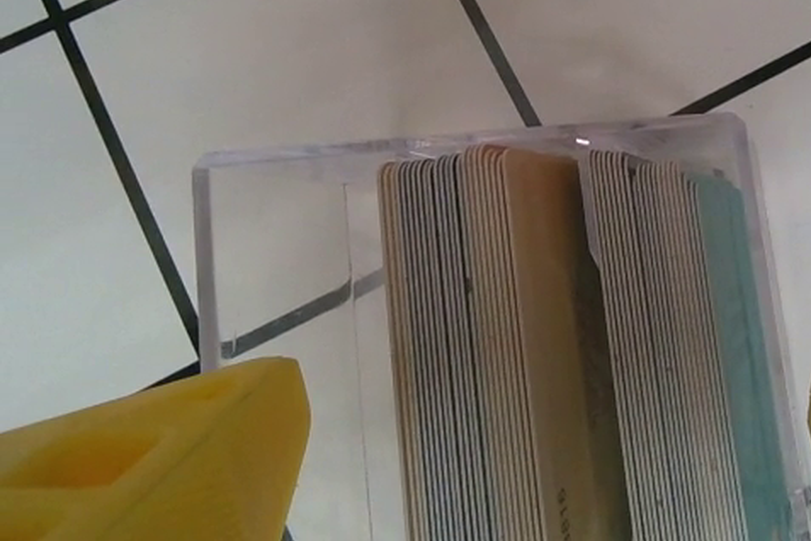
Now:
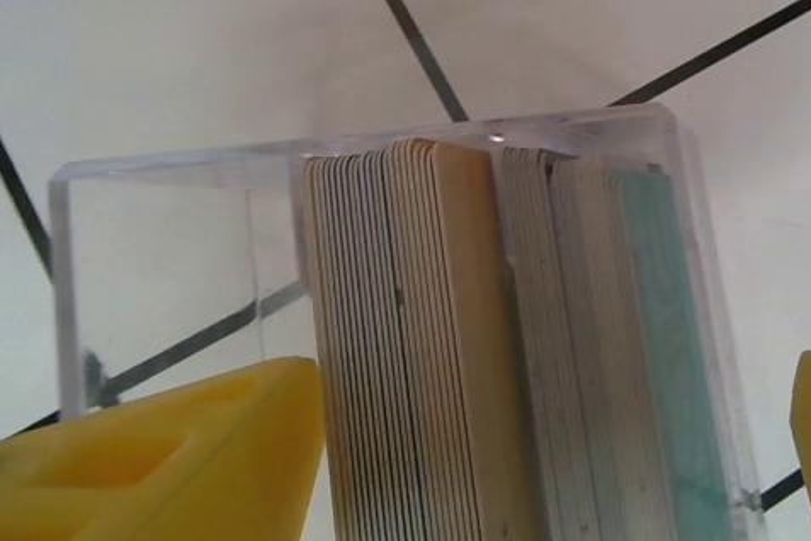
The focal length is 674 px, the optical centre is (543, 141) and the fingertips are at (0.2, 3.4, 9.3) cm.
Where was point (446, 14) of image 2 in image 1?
[520, 26]
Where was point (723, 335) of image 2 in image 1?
[782, 335]
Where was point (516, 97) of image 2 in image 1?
[584, 103]
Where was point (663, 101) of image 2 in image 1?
[729, 110]
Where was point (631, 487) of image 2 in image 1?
[703, 467]
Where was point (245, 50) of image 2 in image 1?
[337, 53]
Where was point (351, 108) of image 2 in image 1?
[433, 109]
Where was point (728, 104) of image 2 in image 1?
[787, 114]
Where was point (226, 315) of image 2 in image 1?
[323, 294]
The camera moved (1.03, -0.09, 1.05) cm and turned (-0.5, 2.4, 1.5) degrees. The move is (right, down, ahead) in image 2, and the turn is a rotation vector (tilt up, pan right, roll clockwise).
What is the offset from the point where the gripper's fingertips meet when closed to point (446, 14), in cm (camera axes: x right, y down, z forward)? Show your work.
In image 1: (520, 26)
Lens distortion: small
Corrected for the turn = (520, 26) rotated by (0.5, -2.4, -1.5) degrees = (489, 21)
Parallax in x = 489 - 446 = 43 px
Pixels from centre = 489 - 543 = -54 px
Depth = (focal length * move right - pixels from centre * move ahead) / parallax = (674 * 1.03 - (-54) * 1.05) / 43 = (694.22 - (-56.7)) / 43 = 750.92 / 43 = 17.5 cm
Right of the camera = (x - centre x) * depth / focal length = (446 - 543) * 17.5 / 674 = -2.5 cm
Down from the camera = (y - centre y) * depth / focal length = (14 - 141) * 17.5 / 674 = -3.3 cm
From the fingertips = (right, down, depth) - fingertips = (-2.5, -3.3, 17.5) - (0.2, 3.4, 9.3) = (-2.7, -6.7, 8.2) cm
If I closed now, would that point be between the fingertips? no
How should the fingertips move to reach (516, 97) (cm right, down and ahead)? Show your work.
In image 1: (584, 103)
Lens distortion: small
Corrected for the turn = (584, 103) rotated by (0.5, -2.4, -1.5) degrees = (555, 96)
Parallax in x = 555 - 516 = 39 px
Pixels from centre = 555 - 543 = 12 px
Depth = (focal length * move right - pixels from centre * move ahead) / parallax = (674 * 1.03 - 12 * 1.05) / 39 = (694.22 - 12.6) / 39 = 681.62 / 39 = 17.5 cm
Right of the camera = (x - centre x) * depth / focal length = (516 - 543) * 17.5 / 674 = -0.7 cm
Down from the camera = (y - centre y) * depth / focal length = (97 - 141) * 17.5 / 674 = -1.1 cm
From the fingertips = (right, down, depth) - fingertips = (-0.7, -1.1, 17.5) - (0.2, 3.4, 9.3) = (-0.9, -4.5, 8.2) cm
If I closed now, would that point be between the fingertips? no
